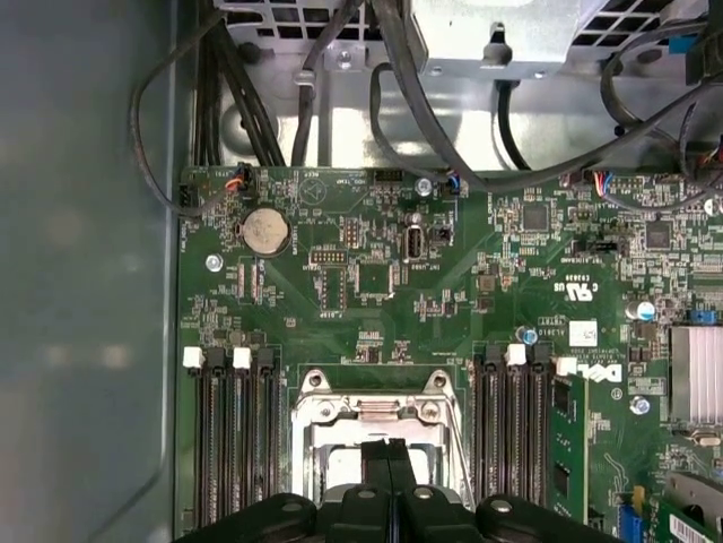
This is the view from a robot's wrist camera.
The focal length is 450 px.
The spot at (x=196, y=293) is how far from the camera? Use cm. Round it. approximately 20 cm
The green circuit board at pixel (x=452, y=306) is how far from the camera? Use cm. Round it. approximately 20 cm
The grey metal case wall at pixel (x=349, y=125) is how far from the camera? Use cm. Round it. approximately 22 cm
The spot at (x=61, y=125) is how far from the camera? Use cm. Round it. approximately 13 cm
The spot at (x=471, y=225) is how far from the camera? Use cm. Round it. approximately 20 cm
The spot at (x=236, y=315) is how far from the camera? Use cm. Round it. approximately 20 cm
